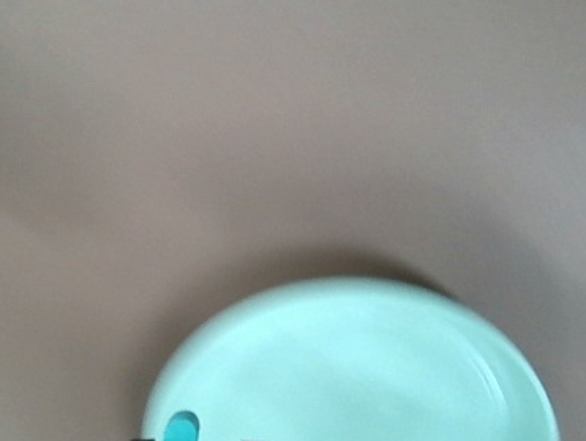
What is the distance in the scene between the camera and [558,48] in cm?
26.1

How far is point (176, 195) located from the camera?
276 millimetres

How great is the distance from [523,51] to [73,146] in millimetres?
195

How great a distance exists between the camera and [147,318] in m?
0.295

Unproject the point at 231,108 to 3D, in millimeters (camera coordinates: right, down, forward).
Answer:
(-27, -48, 265)

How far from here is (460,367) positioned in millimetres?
295

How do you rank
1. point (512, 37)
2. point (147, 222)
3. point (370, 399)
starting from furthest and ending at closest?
point (370, 399) → point (147, 222) → point (512, 37)

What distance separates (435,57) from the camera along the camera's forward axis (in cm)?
26.0

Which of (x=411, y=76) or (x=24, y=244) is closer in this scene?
(x=411, y=76)

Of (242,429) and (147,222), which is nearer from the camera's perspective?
(147,222)

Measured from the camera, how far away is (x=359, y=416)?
30.8 cm

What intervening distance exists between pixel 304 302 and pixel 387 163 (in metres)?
0.073

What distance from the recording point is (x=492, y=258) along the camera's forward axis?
0.944ft

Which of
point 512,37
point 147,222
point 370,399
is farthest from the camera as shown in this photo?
point 370,399

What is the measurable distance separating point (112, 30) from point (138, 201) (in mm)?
74

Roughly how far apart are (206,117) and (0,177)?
0.328ft

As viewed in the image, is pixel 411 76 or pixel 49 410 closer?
pixel 411 76

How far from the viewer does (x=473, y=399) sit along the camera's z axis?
301mm

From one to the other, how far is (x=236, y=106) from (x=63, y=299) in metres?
0.127

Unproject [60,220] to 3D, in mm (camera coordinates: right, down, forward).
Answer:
(-109, 0, 279)

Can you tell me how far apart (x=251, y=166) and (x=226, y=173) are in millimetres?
12

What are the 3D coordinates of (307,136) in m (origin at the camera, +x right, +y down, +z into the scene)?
(0.006, -0.036, 0.269)

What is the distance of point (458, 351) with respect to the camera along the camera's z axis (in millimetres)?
291
